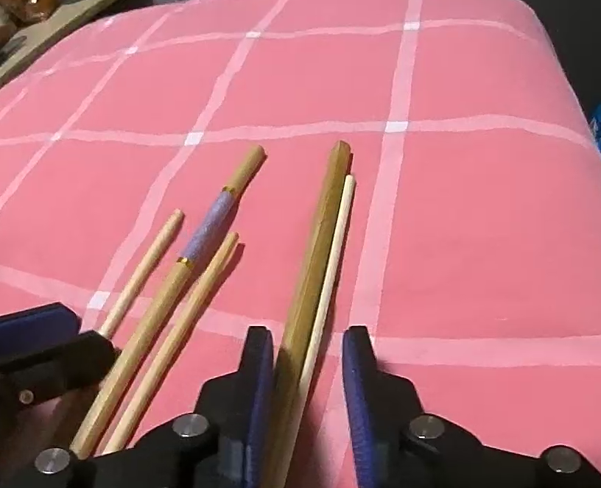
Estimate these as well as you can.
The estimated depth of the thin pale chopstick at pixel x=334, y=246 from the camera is 164 mm.
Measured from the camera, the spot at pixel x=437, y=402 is 122 mm away.
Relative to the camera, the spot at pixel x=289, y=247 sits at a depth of 172 mm.
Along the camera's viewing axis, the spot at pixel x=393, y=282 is 152 mm out.
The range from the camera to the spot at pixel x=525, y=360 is 123 mm.
